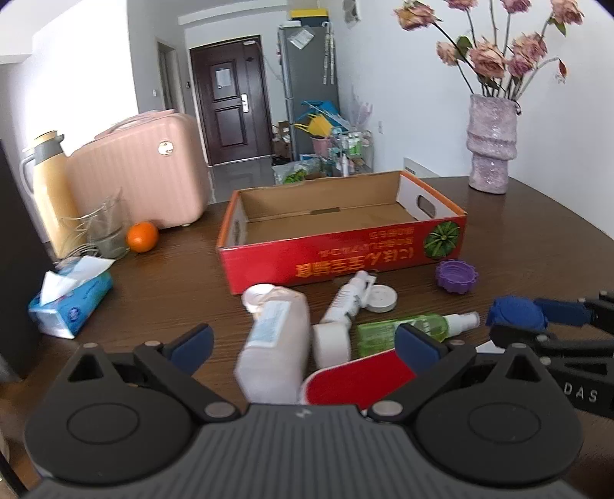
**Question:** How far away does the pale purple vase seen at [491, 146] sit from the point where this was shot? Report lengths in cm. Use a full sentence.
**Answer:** From where the picture was taken, the pale purple vase seen at [491, 146] is about 52 cm away.

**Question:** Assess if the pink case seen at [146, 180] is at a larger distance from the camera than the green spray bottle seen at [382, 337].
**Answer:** Yep.

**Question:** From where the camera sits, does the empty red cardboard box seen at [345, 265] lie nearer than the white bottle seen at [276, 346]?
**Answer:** Nope.

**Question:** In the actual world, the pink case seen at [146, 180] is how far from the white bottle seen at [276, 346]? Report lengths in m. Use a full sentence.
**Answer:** The straight-line distance between the pink case seen at [146, 180] and the white bottle seen at [276, 346] is 0.46 m.

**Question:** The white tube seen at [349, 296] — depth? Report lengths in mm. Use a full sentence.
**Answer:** The distance from the camera to the white tube seen at [349, 296] is 300 mm.

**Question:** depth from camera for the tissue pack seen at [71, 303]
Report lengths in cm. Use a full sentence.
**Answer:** The range from the camera to the tissue pack seen at [71, 303] is 30 cm.

